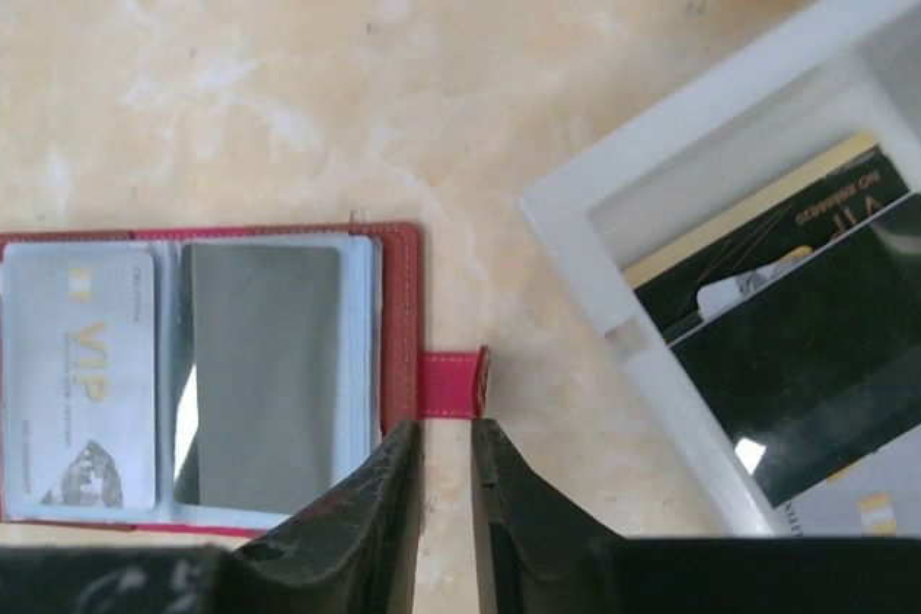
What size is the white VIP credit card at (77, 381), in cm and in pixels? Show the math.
Real size ≈ 8.8 cm
Edge pixels: (75, 244), (79, 505)
Apparent size = √((79 - 75)² + (505 - 244)²) = 261 px
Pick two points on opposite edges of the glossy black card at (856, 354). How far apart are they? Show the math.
Real size ≈ 5.4 cm
Edge pixels: (800, 264), (904, 431)
Apparent size = √((904 - 800)² + (431 - 264)²) = 197 px
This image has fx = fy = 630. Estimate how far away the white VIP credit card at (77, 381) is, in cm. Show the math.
Depth = focal length × real size / apparent size = 630 × 8.8 / 261 = 21.2 cm
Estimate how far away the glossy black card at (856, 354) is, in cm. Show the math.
Depth = focal length × real size / apparent size = 630 × 5.4 / 197 = 17.3 cm
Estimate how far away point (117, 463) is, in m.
0.210
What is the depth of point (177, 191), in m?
0.216
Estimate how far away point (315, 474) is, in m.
0.200
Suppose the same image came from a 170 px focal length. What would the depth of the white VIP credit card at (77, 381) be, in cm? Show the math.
Depth = focal length × real size / apparent size = 170 × 8.8 / 261 = 5.7 cm
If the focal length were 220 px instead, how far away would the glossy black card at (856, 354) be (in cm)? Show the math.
Depth = focal length × real size / apparent size = 220 × 5.4 / 197 = 6.0 cm
